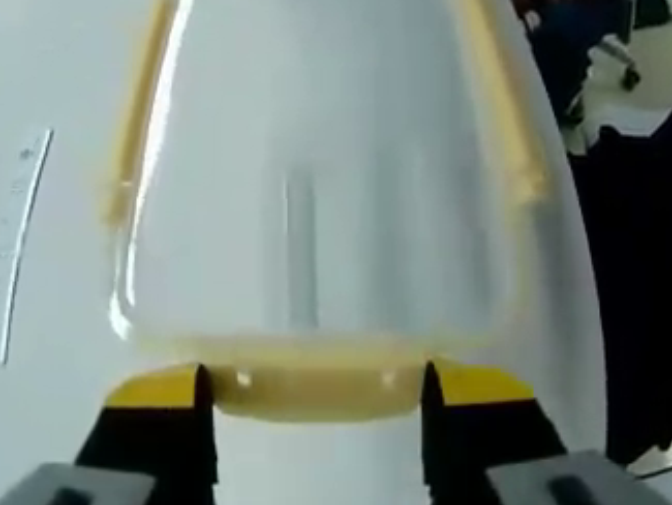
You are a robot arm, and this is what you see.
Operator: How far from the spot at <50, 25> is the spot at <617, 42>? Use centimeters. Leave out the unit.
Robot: 165.8
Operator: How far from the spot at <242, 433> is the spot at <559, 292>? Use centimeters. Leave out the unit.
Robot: 27.6
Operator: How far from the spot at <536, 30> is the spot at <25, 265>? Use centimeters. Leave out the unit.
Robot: 96.6
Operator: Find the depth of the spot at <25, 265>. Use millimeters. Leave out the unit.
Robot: 390
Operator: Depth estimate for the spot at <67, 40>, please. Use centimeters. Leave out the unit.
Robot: 49.4
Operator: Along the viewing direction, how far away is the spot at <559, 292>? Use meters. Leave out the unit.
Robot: 0.328
